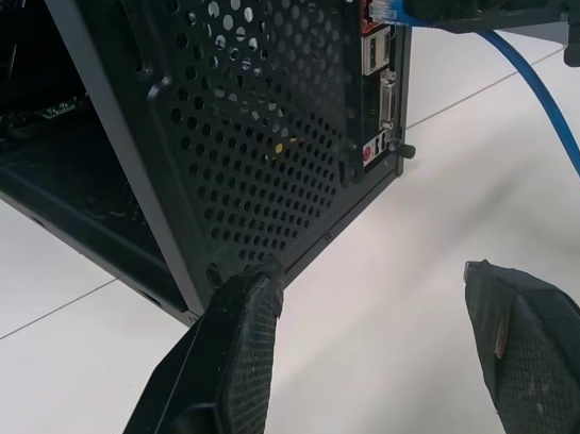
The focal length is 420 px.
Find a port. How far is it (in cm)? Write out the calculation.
Location: (375, 45)
Edge pixels: (377, 31), (377, 70)
Apparent size = 70 − 31 = 39 px
Physical size ≈ 2.2 cm
Depth = focal length × physical size ÷ apparent size = 420 × 2.2 ÷ 39 = 23.7 cm
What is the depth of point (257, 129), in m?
0.184
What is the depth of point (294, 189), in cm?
22.6
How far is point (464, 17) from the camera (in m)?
0.174
